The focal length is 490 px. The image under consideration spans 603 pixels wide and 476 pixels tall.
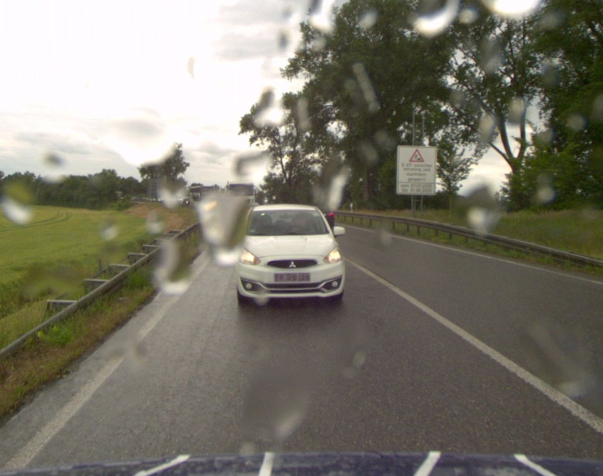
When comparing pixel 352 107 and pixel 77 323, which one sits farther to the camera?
pixel 352 107

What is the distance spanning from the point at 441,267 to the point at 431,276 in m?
1.72

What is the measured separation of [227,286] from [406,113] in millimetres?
62009

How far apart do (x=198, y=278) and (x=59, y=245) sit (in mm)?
19649

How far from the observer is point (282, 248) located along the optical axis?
7.13 metres

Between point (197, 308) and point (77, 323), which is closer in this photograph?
point (77, 323)

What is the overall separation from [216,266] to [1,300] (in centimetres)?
512

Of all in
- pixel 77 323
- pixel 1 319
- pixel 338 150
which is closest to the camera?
pixel 77 323

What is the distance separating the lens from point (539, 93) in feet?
182

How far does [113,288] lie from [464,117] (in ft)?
181

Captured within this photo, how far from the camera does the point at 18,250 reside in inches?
949

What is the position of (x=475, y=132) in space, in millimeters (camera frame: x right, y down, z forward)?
(20839, -12877, 59834)

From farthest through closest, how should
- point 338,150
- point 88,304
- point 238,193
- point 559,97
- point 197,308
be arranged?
point 338,150 → point 559,97 → point 238,193 → point 197,308 → point 88,304

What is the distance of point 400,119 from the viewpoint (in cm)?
6503

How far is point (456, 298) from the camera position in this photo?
8298 mm

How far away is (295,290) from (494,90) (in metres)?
48.3

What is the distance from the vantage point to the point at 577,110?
44955 millimetres

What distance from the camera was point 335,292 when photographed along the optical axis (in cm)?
736

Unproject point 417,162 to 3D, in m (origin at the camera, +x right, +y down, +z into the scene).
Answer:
(5.90, -3.98, 25.49)

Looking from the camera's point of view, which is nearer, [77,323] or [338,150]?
[77,323]

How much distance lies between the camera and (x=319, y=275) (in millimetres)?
7253

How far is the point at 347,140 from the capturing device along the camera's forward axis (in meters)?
61.3

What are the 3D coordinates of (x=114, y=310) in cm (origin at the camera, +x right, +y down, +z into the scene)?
(-286, 109, 732)
